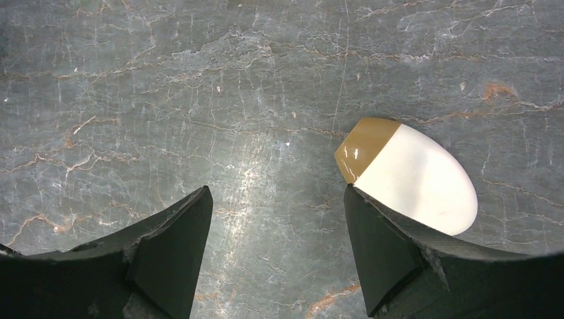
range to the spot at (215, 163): 25.3 cm
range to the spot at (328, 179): 22.7 cm
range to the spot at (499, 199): 19.5 cm
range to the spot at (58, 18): 30.6 cm
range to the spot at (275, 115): 23.9 cm
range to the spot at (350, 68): 22.3 cm
